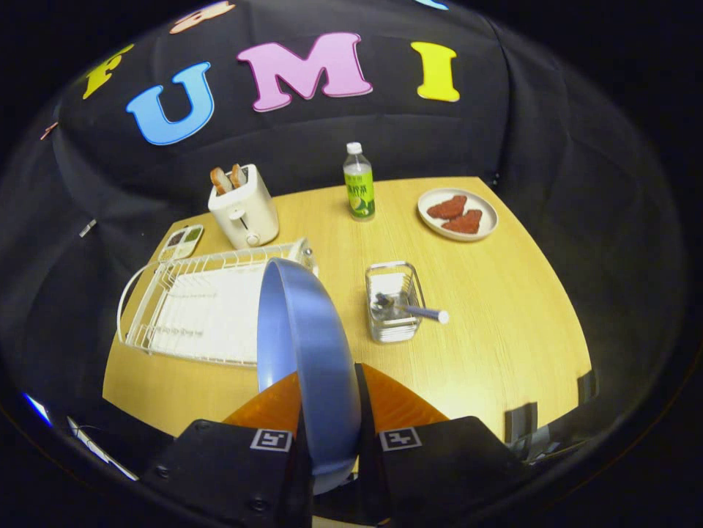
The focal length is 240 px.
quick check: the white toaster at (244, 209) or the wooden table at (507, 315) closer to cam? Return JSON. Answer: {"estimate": "wooden table"}
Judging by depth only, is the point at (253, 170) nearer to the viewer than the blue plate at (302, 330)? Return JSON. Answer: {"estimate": false}
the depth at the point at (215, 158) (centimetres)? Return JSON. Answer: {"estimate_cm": 61}
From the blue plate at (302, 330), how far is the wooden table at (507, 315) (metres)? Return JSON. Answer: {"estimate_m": 0.41}
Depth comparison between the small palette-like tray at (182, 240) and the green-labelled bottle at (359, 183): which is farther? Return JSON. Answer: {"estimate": "small palette-like tray"}
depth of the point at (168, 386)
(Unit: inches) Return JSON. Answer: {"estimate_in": 12}
